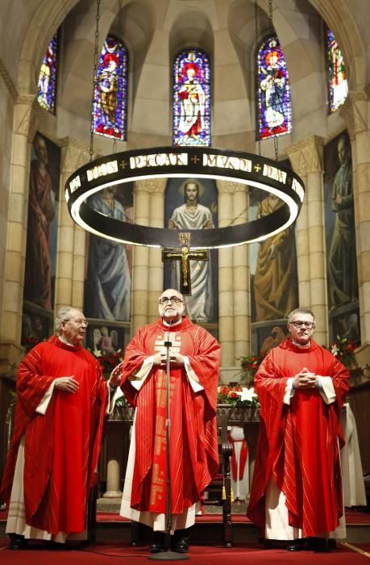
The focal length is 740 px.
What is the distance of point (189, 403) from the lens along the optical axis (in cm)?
629

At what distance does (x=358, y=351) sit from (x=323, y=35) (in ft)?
25.4

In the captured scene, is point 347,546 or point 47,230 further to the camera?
point 47,230

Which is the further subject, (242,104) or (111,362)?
(242,104)

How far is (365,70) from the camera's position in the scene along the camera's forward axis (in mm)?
13820

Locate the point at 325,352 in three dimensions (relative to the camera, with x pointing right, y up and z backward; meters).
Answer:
(1.27, -0.63, -6.68)

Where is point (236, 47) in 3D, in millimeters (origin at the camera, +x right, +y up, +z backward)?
(1215, 5534, -17359)

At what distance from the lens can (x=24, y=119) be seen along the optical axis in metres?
14.1

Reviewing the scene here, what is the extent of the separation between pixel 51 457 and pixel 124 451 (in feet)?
12.0

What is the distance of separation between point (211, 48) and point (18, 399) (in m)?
13.6

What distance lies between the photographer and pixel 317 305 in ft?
48.3

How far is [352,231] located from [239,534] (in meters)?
8.54

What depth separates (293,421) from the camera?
639cm

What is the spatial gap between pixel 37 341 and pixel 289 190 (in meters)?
6.57

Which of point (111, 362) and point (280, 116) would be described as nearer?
point (111, 362)

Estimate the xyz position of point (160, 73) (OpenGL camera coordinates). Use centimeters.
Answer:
(-59, 496, -1748)

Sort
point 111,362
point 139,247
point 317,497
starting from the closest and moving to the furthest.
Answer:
point 317,497
point 111,362
point 139,247

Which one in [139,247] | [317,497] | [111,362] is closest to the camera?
[317,497]

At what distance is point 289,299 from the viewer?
15.5 m

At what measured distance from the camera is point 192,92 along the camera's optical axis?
1783cm

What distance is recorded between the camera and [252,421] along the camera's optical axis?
8984mm

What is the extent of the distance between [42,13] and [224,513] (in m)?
11.3

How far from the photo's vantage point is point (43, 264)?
14867 millimetres
